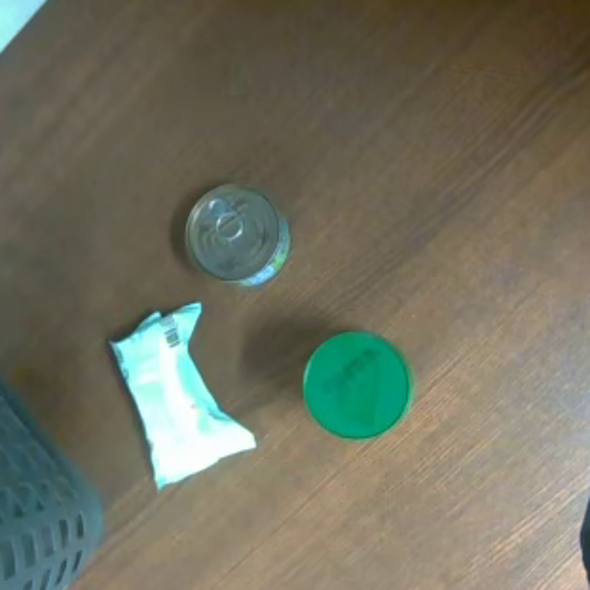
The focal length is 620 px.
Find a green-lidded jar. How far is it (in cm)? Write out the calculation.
Pixel: (359, 382)
Opposite edges: (304, 386), (414, 386)
Size in pixels = 414 - 304 = 110 px
Physical size: about 6.7 cm
Depth = focal length * physical size / size in pixels = 620 * 6.7 / 110 = 37.8 cm
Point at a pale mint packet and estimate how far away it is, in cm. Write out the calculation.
Pixel: (194, 435)
Opposite edges: (147, 317), (206, 465)
Size in pixels = sqrt((206 - 147)^2 + (465 - 317)^2) = 159 px
Physical size: about 12.0 cm
Depth = focal length * physical size / size in pixels = 620 * 12.0 / 159 = 46.8 cm
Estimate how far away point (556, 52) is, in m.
0.455
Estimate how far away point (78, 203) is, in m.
0.541
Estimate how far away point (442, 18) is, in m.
0.481
